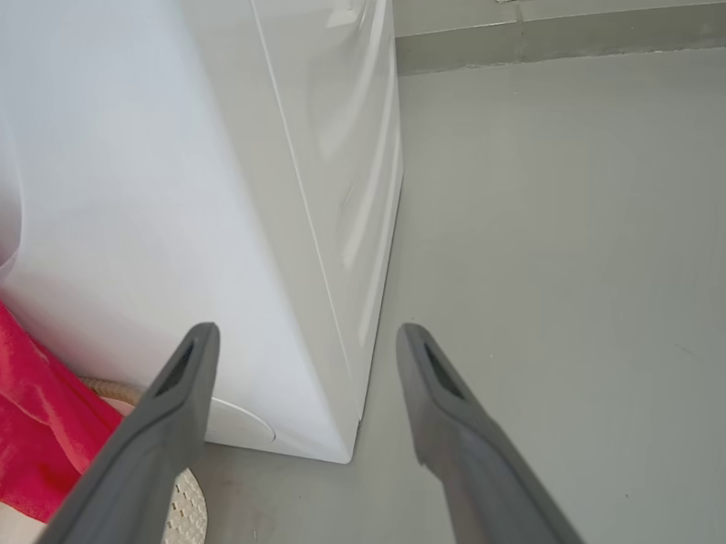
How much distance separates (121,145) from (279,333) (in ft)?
0.404

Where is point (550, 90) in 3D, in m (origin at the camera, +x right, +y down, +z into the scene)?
(0.266, -0.261, 0.679)

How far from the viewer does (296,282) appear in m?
0.223

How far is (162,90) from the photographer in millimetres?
133

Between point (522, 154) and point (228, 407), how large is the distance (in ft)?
1.573

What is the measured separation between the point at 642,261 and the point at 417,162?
282 millimetres

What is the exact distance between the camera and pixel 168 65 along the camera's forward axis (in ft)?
0.416

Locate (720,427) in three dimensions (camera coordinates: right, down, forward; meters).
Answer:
(0.261, 0.115, 0.364)

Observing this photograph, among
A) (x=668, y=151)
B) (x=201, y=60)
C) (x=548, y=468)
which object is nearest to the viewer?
(x=201, y=60)

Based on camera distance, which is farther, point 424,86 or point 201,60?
point 424,86

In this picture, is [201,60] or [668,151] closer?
[201,60]

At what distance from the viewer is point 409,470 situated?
367 millimetres

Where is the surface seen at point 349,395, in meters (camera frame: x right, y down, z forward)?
(-0.011, 0.095, 0.346)

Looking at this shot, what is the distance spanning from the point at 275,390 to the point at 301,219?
0.125 meters

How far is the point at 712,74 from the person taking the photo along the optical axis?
651mm

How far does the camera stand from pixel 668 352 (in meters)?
0.407

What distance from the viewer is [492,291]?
47.1 cm

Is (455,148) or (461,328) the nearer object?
(461,328)

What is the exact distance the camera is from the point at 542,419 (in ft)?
1.255

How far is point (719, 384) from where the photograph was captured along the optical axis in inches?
15.16

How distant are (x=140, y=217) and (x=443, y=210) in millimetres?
422

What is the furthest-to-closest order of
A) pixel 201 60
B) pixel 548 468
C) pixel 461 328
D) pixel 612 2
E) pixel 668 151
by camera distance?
pixel 612 2 > pixel 668 151 > pixel 461 328 > pixel 548 468 > pixel 201 60

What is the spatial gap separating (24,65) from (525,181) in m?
0.533
